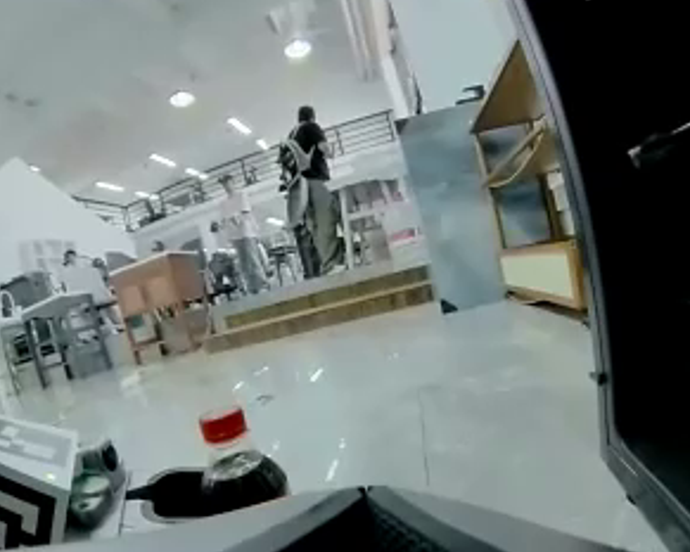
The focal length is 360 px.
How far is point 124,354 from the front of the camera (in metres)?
3.023

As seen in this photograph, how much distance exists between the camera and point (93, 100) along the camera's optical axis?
9.884ft

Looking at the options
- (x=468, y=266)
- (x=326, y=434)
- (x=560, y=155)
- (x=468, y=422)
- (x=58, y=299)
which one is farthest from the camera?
(x=58, y=299)

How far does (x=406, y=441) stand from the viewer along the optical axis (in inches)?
16.73

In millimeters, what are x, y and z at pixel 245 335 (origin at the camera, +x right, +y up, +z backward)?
(-570, -331, -1998)

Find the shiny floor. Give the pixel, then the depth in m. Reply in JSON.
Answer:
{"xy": [446, 384], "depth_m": 0.585}

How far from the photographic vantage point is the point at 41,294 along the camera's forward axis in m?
3.657

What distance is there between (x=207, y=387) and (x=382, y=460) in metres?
0.896

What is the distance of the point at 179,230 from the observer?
6.306 metres

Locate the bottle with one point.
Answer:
[226, 448]

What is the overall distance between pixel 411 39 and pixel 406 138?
2423 millimetres

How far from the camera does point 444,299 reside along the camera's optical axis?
4.391ft

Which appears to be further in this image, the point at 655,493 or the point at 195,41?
the point at 195,41

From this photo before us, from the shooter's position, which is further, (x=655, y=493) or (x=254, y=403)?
(x=254, y=403)

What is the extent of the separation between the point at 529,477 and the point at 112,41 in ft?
12.940

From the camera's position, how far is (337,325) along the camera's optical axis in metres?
1.839

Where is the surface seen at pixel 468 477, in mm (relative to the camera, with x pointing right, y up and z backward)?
(122, -199, -310)

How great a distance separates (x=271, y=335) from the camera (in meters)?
1.968

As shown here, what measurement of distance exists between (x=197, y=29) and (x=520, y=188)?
116.82 inches
